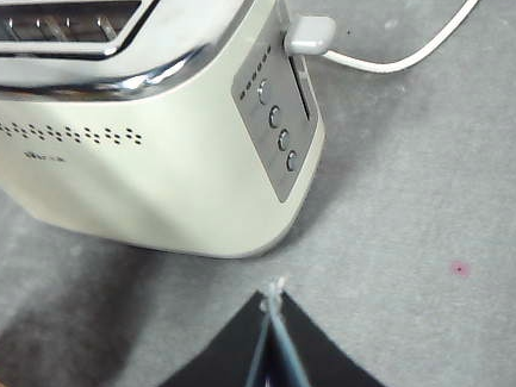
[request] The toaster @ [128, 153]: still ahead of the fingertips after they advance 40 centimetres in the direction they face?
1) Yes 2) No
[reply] 2) No
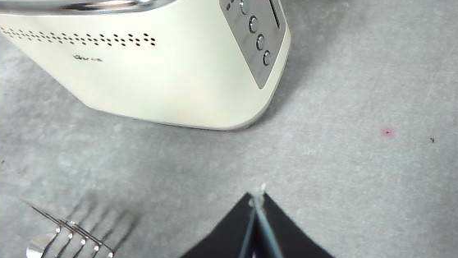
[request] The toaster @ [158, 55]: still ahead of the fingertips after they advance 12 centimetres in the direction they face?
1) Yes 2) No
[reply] 1) Yes
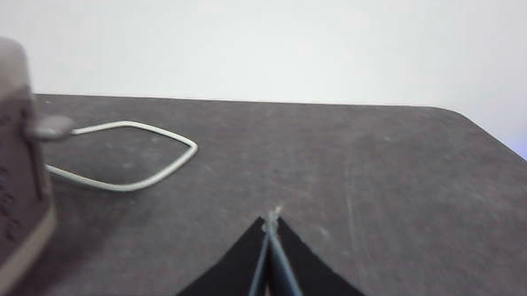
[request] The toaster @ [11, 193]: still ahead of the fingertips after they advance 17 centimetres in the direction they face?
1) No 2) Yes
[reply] 1) No
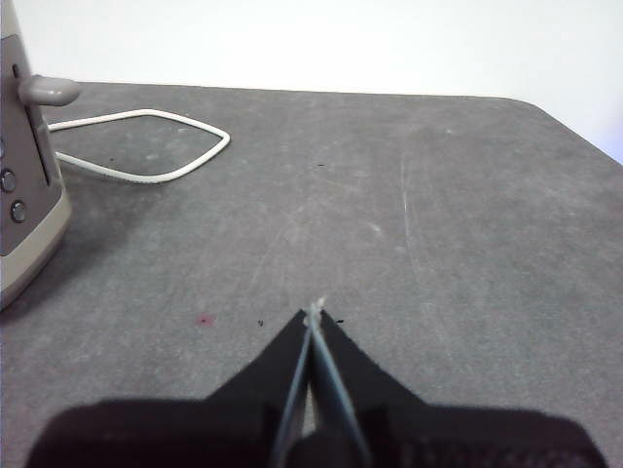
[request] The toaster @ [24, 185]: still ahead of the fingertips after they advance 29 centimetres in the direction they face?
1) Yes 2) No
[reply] 2) No
